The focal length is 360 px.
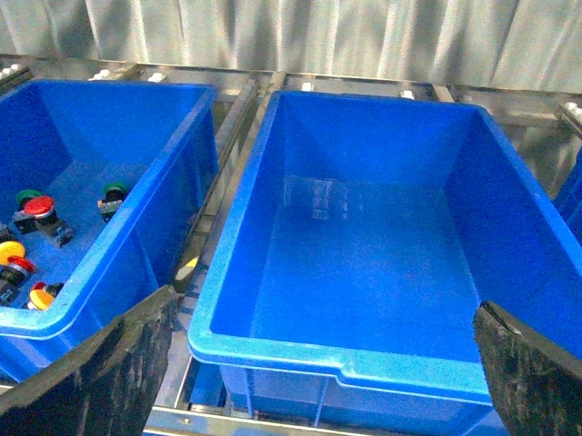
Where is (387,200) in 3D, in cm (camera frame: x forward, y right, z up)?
(69.0, 18.3, 4.2)

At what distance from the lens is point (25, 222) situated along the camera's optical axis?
0.576 metres

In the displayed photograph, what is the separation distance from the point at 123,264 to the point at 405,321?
0.356m

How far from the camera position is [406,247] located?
1.946ft

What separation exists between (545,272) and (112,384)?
0.428 metres

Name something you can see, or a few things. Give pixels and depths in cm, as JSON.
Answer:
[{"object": "empty single-rimmed blue crate", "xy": [336, 364], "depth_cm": 25.2}]

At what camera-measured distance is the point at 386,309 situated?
1.639 feet

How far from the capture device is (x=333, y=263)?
22.24 inches

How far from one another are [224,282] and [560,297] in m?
0.322

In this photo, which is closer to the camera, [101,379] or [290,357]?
[101,379]

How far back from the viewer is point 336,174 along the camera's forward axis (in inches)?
28.41

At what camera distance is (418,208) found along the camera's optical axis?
67.3 centimetres

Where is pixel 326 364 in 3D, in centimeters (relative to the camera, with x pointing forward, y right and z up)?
(25.3, 2.4, -10.0)

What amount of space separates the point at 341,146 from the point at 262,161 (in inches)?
9.34

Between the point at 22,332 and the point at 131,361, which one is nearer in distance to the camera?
the point at 131,361

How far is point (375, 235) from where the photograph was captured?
0.615 m

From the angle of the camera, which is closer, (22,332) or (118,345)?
(118,345)

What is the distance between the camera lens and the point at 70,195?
67.2cm
